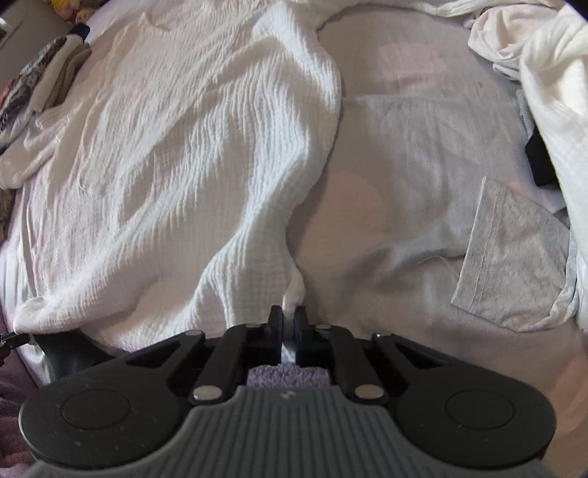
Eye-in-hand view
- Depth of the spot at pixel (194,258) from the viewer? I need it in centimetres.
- About 21.4 cm from the camera.
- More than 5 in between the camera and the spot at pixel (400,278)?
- Yes
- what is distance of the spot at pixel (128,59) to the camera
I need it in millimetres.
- Estimated at 345 mm.
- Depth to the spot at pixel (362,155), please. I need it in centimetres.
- 19.6 cm, roughly.
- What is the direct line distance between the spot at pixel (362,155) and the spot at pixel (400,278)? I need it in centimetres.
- About 9.5 cm.
